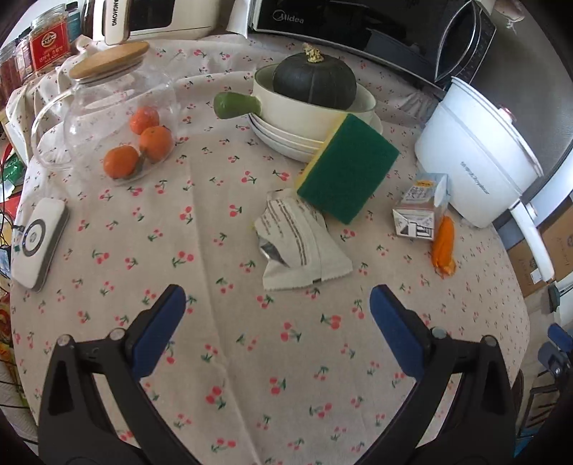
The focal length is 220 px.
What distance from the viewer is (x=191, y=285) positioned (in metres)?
0.15

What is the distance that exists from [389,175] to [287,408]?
29.5 centimetres

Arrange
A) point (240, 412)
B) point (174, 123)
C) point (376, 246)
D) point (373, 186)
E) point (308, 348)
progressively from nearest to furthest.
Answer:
point (240, 412) < point (308, 348) < point (373, 186) < point (376, 246) < point (174, 123)

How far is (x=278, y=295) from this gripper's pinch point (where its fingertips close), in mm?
39

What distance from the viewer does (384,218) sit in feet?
0.73

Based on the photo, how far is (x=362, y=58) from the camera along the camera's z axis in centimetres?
26.9

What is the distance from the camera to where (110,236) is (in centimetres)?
15.4

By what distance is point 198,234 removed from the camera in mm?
176

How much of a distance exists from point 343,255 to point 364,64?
326 mm

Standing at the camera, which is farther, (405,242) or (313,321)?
(405,242)

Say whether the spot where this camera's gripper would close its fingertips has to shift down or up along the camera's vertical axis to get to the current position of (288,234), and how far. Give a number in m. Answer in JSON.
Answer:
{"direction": "up", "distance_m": 0.027}

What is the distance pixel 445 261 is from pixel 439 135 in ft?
0.65

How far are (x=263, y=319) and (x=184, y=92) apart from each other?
0.962ft

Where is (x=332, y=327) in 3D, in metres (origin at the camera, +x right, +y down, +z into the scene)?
(0.044, 0.081, 0.157)

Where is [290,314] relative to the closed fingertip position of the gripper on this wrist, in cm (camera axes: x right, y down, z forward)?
(1.1, 3.3, 2.7)

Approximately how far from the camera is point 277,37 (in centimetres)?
23.2

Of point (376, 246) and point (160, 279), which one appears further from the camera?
point (376, 246)

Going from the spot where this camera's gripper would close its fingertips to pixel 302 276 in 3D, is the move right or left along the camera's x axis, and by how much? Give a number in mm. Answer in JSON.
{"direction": "right", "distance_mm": 20}

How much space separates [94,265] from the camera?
0.14m

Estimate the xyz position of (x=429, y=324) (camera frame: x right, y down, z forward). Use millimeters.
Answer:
(150, 98, 161)

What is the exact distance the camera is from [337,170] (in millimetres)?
178

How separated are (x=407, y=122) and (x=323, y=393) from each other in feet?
1.67

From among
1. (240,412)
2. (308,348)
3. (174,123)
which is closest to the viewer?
(240,412)

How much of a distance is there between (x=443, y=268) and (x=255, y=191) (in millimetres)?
226

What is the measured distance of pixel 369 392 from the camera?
129 mm

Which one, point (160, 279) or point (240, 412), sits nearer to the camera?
point (240, 412)

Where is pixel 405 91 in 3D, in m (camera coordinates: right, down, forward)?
(0.265, -0.276, 0.333)
